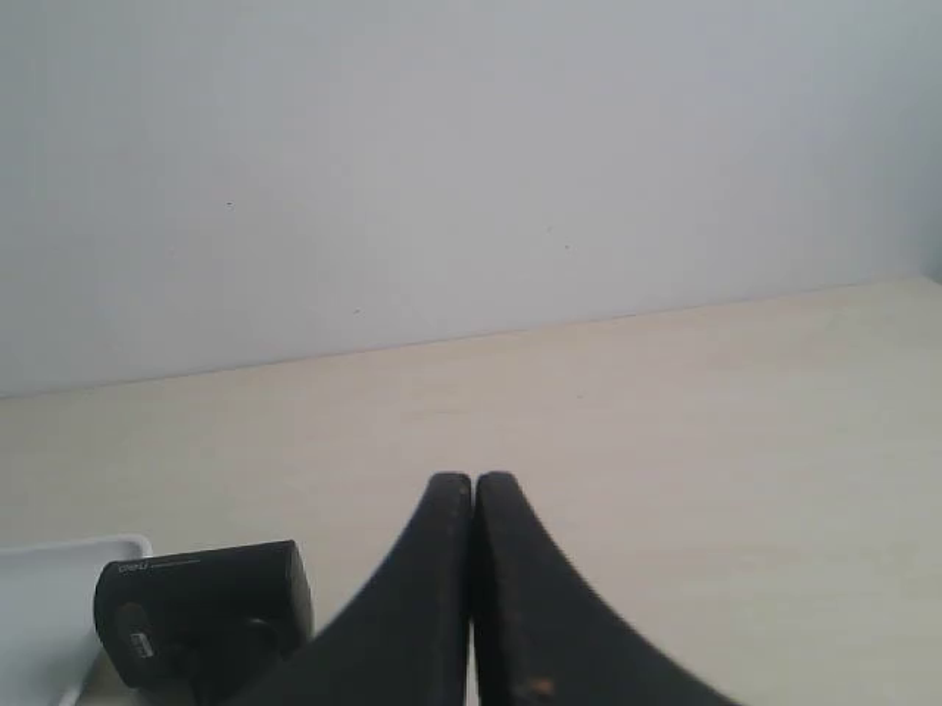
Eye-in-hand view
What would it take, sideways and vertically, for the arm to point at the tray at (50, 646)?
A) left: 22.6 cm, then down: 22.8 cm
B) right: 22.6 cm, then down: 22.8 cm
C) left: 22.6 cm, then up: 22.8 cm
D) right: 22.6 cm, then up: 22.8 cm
A)
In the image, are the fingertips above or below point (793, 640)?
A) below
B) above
B)
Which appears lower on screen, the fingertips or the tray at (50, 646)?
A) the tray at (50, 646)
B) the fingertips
A)
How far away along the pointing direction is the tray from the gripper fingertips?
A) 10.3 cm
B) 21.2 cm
B)
